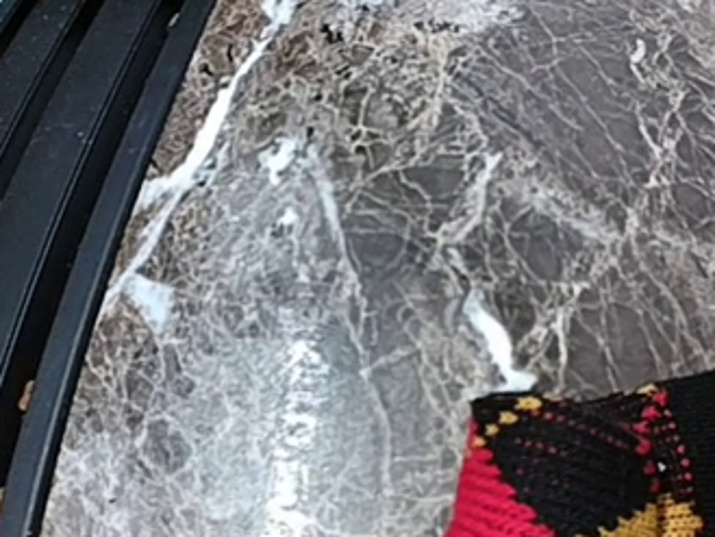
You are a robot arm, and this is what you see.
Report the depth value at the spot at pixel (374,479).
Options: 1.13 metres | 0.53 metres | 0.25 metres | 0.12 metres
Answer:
0.12 metres
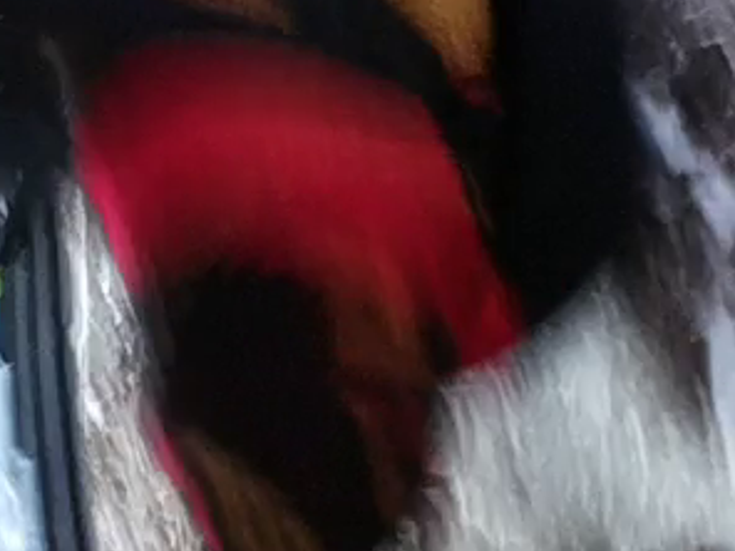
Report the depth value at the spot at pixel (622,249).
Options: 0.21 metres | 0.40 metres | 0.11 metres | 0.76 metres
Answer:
0.11 metres
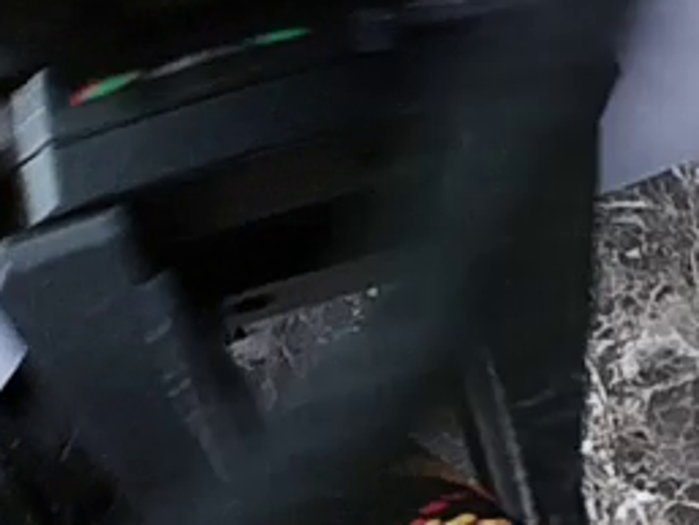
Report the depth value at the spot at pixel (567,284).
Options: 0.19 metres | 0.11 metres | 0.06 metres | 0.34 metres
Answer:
0.11 metres
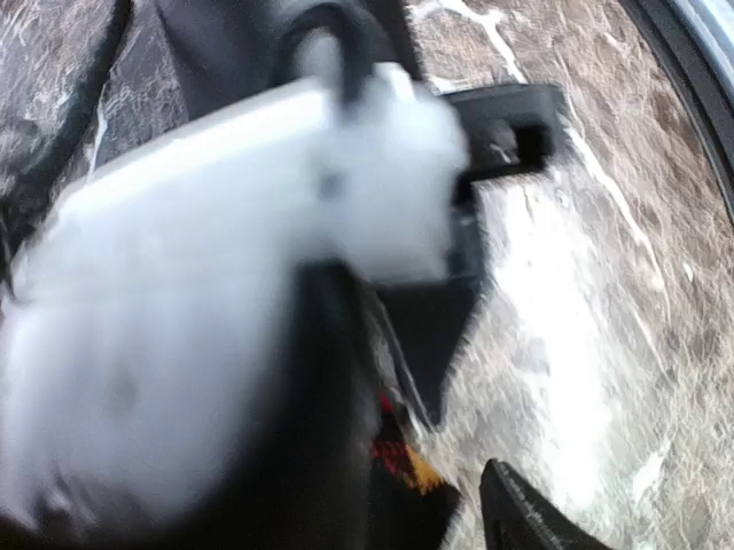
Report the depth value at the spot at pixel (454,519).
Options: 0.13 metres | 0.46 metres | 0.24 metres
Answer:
0.13 metres
